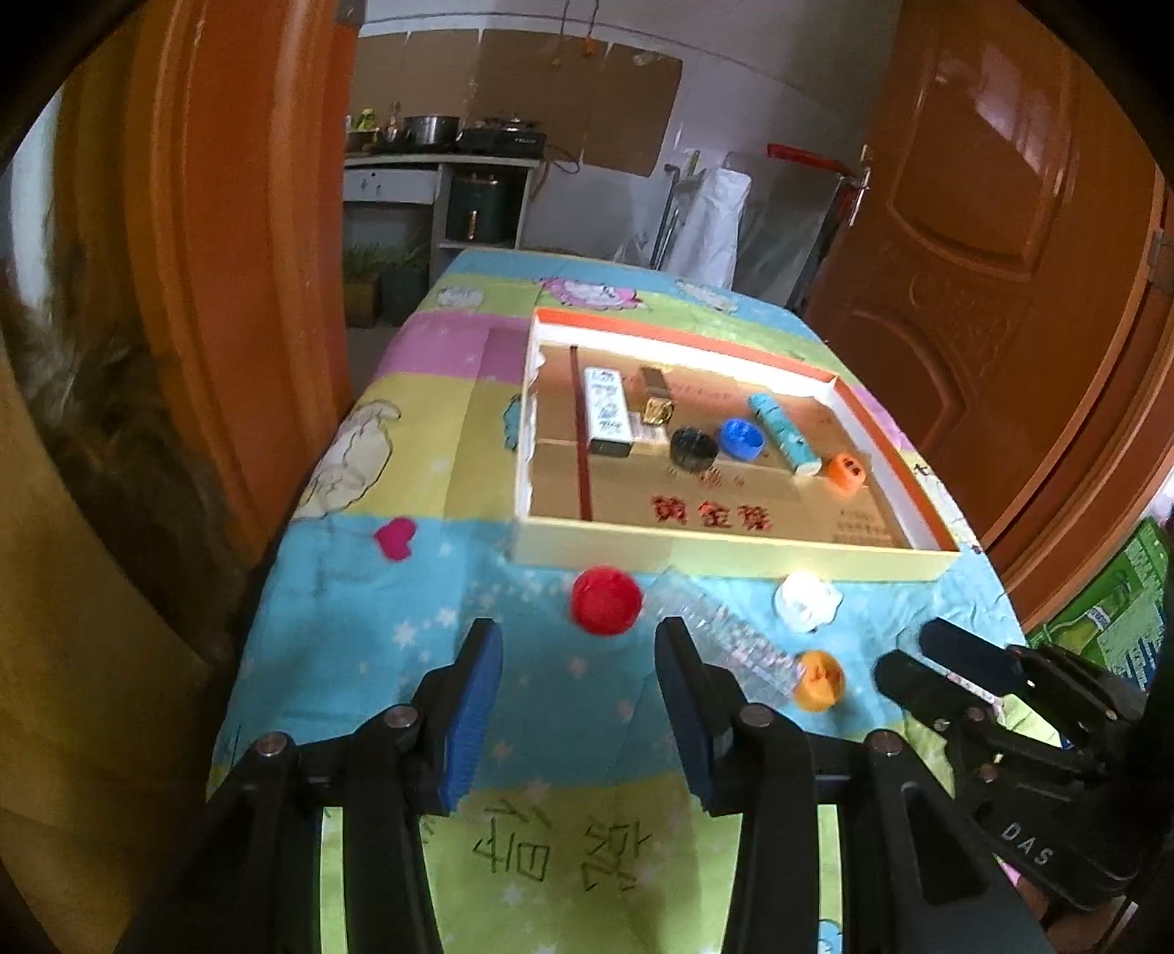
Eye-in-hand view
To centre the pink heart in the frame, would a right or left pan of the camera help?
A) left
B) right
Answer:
A
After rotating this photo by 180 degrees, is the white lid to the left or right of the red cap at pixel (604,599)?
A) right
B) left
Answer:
B
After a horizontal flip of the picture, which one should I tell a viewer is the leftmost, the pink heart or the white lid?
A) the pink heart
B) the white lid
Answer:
B
